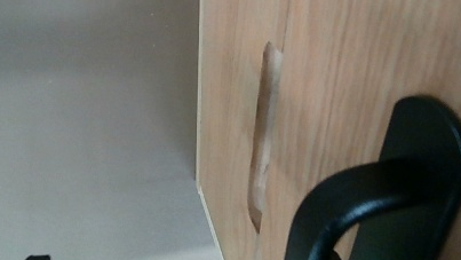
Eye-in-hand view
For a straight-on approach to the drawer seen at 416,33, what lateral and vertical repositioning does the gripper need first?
66 millimeters to the right, then 76 millimeters up
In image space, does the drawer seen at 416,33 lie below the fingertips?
no
